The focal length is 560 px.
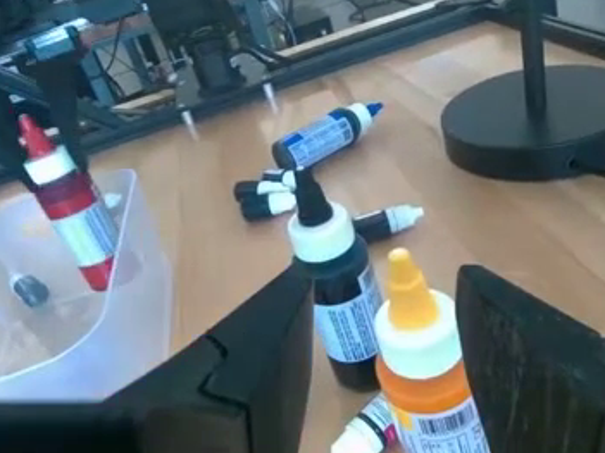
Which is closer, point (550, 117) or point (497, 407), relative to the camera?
point (497, 407)

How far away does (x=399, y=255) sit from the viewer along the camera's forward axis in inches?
6.61

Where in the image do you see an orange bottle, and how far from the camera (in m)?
(430, 384), 0.172 m

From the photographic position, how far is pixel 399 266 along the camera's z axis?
6.54 inches

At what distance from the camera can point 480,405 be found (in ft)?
0.304

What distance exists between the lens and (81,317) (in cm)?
40.7

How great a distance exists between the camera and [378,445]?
0.240m

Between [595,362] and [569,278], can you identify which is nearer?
[595,362]

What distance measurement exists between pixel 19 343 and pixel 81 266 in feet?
0.262

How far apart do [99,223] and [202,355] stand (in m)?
0.316

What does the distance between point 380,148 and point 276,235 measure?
138 mm

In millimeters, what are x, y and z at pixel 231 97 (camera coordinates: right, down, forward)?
(-88, -164, 707)

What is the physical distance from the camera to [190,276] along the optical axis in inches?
16.24

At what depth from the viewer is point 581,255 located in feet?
1.021

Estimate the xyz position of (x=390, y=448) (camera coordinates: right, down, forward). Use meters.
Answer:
(0.039, 0.098, 0.247)

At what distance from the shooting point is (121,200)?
38.8 centimetres

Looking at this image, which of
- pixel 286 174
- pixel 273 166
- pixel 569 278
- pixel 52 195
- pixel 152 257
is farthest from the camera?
pixel 273 166

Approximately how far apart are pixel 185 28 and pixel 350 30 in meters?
0.269
